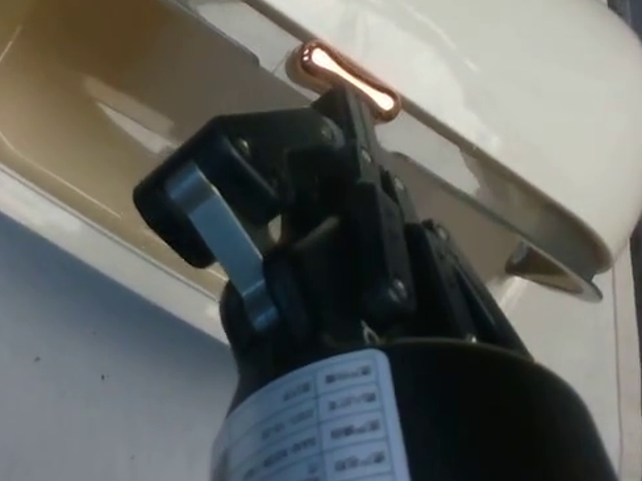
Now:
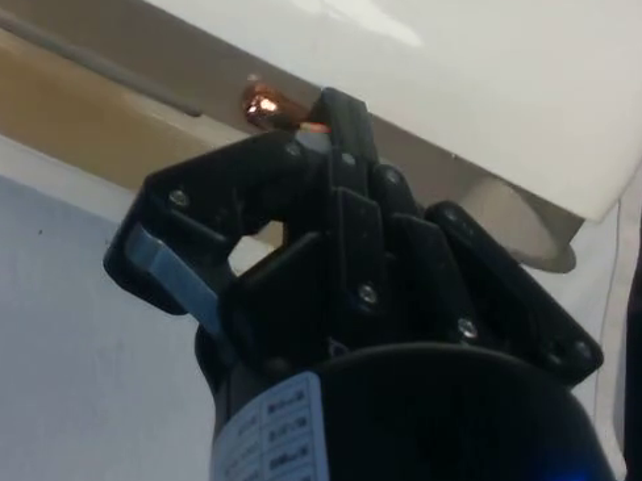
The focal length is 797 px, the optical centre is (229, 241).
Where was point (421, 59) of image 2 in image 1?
[440, 67]
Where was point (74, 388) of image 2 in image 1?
out of view
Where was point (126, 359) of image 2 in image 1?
out of view
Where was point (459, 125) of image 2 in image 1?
[476, 132]
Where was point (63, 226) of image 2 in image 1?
[62, 355]
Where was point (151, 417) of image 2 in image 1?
out of view
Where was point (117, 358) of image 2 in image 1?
out of view
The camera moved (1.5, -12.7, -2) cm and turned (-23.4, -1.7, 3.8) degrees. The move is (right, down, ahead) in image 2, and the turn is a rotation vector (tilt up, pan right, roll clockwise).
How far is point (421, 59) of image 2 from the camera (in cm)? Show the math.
Same point in image 1: (440, 67)
Lens distortion: small
Without the rotation = (440, 67) rotated by (23.4, 1.7, -3.8) degrees = (486, -355)
Shift in y = -355 - 59 = -414 px
Pixels from centre = -355 - 241 = -596 px
Depth = (focal length * move down - pixels from centre * move ahead) / shift = (797 * (-12.7) - (-596) * (-2)) / (-414) = (-10121.9 - 1192) / (-414) = -11313.9 / (-414) = 27.3 cm
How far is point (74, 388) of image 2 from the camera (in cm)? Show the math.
Same point in image 1: out of view, so can't triangulate
Depth by eye: about 61.0 cm
